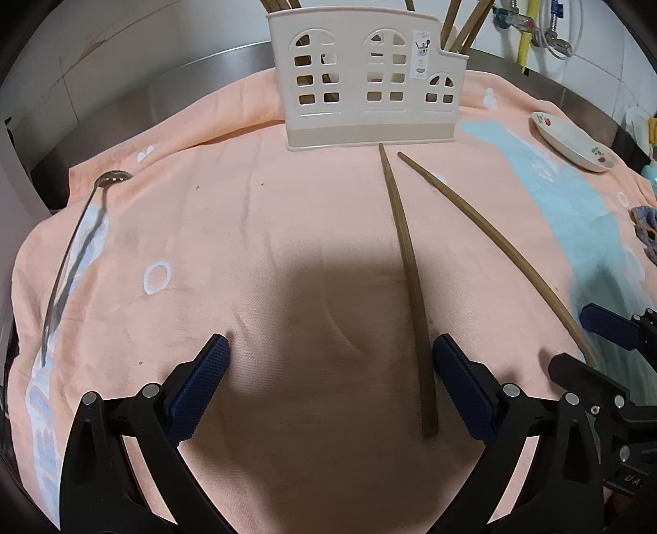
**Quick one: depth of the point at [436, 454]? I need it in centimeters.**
8.0 cm

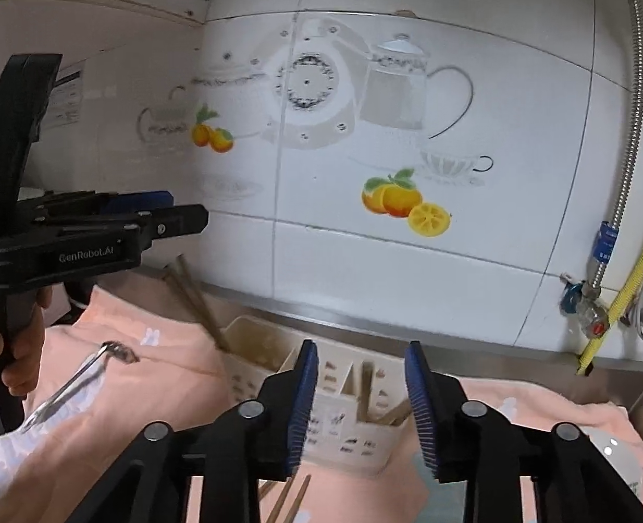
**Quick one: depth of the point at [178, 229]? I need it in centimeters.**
17.8 cm

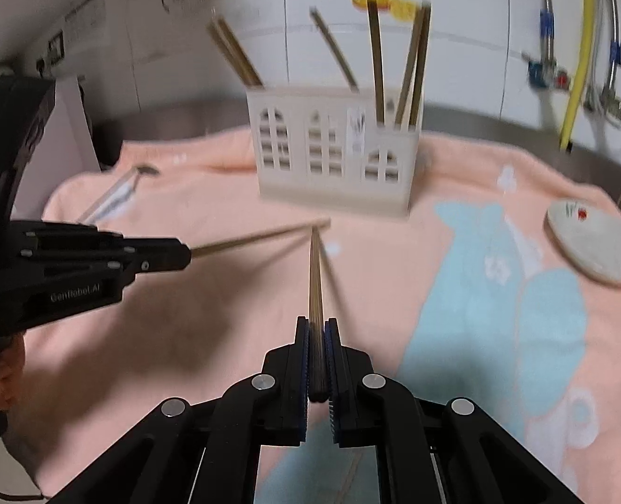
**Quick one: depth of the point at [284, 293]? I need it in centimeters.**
24.0 cm

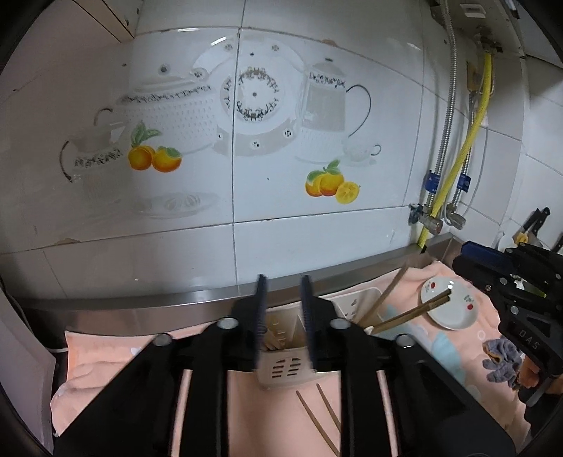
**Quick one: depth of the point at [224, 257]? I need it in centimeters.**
30.1 cm

